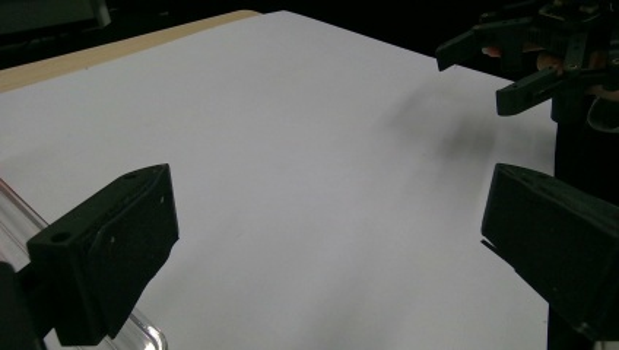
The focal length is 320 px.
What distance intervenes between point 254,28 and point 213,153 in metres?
0.33

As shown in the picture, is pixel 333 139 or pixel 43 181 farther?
pixel 333 139

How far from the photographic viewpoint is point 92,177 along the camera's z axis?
248mm

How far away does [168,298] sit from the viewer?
18.6cm

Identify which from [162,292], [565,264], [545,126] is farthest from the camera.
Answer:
[545,126]

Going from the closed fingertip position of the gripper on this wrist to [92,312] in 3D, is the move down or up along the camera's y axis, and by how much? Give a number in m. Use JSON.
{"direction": "down", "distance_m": 0.024}

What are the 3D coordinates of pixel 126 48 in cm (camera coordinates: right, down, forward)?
(-27.0, -18.7, 46.4)

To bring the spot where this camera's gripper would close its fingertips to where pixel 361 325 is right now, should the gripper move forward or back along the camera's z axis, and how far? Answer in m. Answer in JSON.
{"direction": "forward", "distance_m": 0.077}

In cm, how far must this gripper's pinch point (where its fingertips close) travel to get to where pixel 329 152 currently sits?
19.8

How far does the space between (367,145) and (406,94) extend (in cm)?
14.2

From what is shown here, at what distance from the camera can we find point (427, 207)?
268mm

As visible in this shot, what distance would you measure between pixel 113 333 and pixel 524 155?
1.306ft

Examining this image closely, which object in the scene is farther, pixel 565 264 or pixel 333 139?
pixel 333 139

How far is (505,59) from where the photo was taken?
11.61 inches

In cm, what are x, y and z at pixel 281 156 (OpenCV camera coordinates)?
(-2.6, -1.7, 29.4)

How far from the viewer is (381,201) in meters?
0.27

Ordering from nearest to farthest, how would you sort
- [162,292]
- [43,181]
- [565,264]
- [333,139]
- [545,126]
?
[565,264] < [162,292] < [43,181] < [333,139] < [545,126]

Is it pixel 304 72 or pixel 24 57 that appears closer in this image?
pixel 304 72

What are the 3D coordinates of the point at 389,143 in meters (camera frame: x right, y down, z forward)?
(0.083, -0.033, 0.332)

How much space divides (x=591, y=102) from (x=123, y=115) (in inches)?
16.76

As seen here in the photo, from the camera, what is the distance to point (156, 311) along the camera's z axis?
18.0cm

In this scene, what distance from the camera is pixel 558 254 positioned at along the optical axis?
7.0 centimetres

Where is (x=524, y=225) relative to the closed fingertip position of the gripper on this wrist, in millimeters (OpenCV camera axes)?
(44, 11, -33)

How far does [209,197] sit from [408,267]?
157 millimetres

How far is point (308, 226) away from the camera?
238 mm

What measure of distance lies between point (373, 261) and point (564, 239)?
16.1 centimetres

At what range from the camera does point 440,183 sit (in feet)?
0.96
